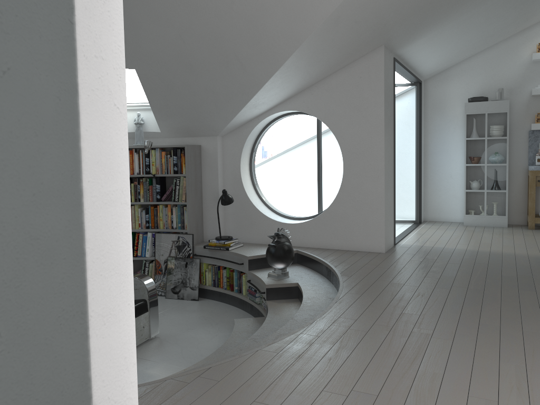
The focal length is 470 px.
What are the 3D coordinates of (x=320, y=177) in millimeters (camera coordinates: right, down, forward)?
(2552, -532, 23685)

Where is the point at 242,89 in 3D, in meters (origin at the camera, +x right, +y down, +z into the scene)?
(-0.31, -1.13, 5.34)

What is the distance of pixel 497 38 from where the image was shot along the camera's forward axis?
7.30m

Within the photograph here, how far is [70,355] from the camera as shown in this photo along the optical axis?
110cm

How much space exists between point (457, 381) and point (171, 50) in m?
4.13

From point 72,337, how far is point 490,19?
6.59 metres

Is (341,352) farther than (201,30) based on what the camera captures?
No

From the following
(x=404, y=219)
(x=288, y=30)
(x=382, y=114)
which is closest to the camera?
(x=288, y=30)

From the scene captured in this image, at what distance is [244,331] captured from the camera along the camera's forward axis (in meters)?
4.54

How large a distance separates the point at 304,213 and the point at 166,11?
73.0 feet

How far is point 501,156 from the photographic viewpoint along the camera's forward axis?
27190mm

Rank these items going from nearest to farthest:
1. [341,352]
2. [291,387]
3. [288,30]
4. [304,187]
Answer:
[291,387]
[341,352]
[288,30]
[304,187]

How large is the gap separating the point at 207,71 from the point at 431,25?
264 centimetres

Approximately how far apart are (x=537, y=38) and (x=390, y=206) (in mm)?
4011

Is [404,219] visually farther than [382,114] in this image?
Yes

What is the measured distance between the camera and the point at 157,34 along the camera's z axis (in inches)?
190

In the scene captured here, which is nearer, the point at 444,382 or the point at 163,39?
the point at 444,382

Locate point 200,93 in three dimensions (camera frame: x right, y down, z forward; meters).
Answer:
(-0.83, -1.14, 5.60)

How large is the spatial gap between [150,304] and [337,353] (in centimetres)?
259

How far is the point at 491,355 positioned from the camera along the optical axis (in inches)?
106

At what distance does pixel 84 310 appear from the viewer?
3.72 ft

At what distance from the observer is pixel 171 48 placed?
4984 millimetres

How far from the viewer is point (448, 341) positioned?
2.90 meters
